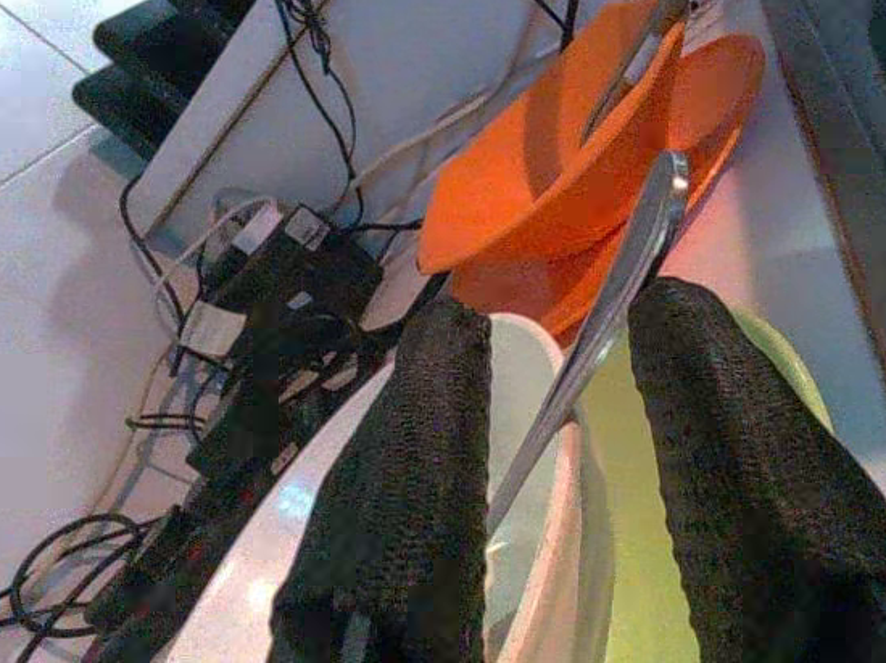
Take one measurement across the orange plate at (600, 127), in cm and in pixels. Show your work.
True span: about 12.4 cm
Edges: (465, 263), (679, 49)
Span in pixels = sqrt((679 - 465)^2 + (263 - 49)^2) = 303 px
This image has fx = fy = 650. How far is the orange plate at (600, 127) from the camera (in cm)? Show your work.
Depth = focal length * true span / span in pixels = 650 * 12.4 / 303 = 26.6 cm
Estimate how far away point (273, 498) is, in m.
0.224
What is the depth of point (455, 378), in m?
0.077
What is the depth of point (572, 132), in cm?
37.3
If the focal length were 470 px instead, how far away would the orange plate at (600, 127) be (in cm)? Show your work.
Depth = focal length * true span / span in pixels = 470 * 12.4 / 303 = 19.2 cm
